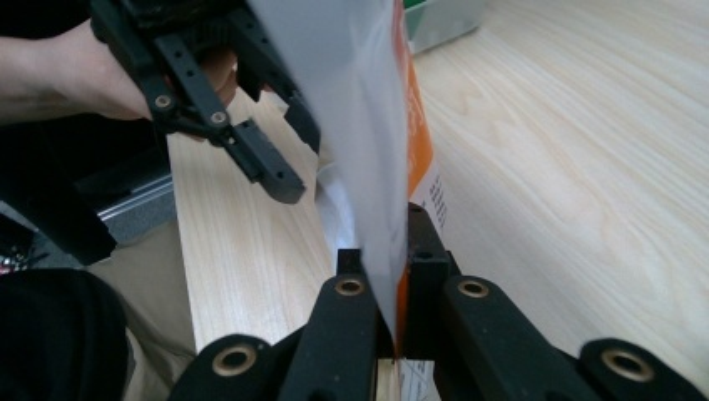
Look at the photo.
The 3D distance between pixel (527, 154) and pixel (141, 248) comes to 38 centimetres.
Between pixel (141, 248) and pixel (82, 96), the nearer to the camera turns out to be pixel (82, 96).
The distance from pixel (82, 96) to pixel (161, 269) is 20 centimetres.
The z-distance from the camera to pixel (554, 299) is 19 centimetres.
Looking through the camera, pixel (527, 154) is about 25 centimetres away.
Along the camera's viewing axis, pixel (681, 34) is 29 centimetres out.
Comparing how far pixel (621, 203) and pixel (161, 269) are from the camera, the farther is pixel (161, 269).
